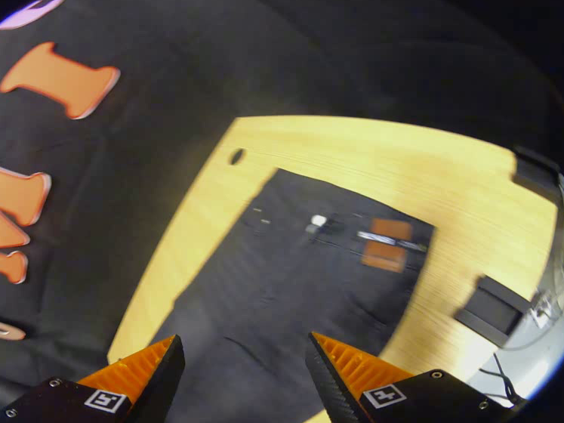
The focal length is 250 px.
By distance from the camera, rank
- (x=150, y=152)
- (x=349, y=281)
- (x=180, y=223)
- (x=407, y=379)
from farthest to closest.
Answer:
(x=180, y=223) → (x=150, y=152) → (x=349, y=281) → (x=407, y=379)

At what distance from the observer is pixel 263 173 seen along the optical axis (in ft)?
1.681

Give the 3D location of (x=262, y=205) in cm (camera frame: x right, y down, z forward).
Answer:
(-3.6, -1.4, 45.5)

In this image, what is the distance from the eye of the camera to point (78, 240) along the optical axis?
46.1 cm

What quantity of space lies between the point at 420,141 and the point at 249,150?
0.405 m

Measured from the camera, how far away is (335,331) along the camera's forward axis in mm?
247

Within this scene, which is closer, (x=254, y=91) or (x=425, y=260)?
(x=425, y=260)

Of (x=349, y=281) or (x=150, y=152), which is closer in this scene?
(x=349, y=281)

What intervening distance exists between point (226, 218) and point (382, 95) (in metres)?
0.603

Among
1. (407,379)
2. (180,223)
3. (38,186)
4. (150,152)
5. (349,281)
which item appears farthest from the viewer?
(180,223)

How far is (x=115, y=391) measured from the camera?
5.4 centimetres

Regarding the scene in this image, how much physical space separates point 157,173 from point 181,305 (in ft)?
1.288

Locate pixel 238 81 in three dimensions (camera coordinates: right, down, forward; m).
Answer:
(-0.103, -0.428, 0.596)

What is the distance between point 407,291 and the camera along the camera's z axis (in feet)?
0.754

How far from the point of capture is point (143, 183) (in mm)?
561

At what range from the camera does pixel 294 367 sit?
0.246 m

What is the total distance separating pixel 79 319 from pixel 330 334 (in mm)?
825

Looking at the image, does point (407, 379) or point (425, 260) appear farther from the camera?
point (425, 260)

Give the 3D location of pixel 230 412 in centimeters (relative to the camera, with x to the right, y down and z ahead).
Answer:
(-5.9, 34.3, 24.0)

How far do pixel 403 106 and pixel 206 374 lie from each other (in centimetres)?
87.9

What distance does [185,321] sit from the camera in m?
0.413

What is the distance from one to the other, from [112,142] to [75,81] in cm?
21.4

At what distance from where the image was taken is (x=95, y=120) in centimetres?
40.3
